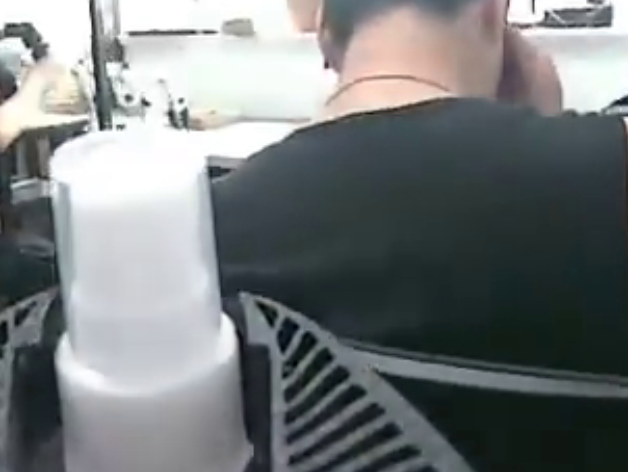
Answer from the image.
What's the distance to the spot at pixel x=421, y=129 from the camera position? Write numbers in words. Six hundred ninety-nine millimetres.
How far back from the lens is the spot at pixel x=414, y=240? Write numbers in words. Six hundred sixty-seven millimetres.
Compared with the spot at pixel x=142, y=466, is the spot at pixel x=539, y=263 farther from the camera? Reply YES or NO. YES.
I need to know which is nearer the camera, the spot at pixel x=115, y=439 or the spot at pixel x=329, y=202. The spot at pixel x=115, y=439.
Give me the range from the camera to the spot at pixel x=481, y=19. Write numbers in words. Eight hundred eighteen millimetres.
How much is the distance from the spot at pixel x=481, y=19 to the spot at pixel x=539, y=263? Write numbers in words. Two hundred fifty-eight millimetres.
